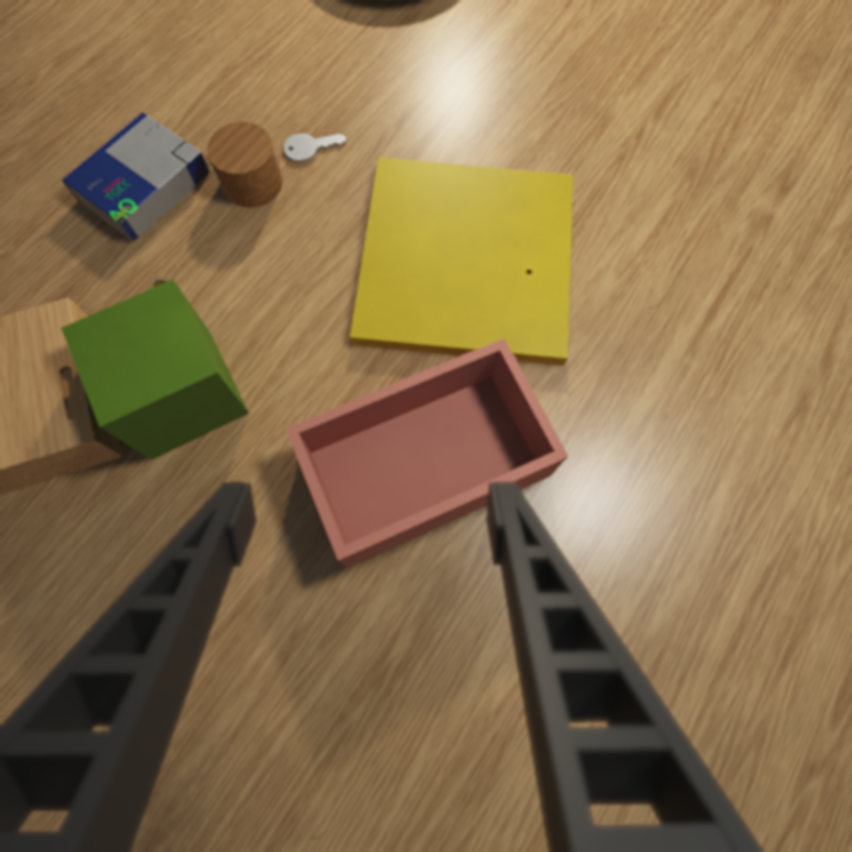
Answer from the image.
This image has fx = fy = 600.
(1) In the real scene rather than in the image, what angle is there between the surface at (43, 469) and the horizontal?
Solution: 90°.
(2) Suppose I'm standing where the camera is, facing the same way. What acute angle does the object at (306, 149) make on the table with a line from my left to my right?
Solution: 6°.
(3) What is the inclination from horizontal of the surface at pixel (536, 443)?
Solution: 89°.
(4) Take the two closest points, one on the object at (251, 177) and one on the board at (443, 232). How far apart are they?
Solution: 0.064 m.
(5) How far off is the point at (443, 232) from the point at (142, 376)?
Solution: 0.205 m.
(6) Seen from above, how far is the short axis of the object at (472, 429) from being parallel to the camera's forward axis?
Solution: 24°.
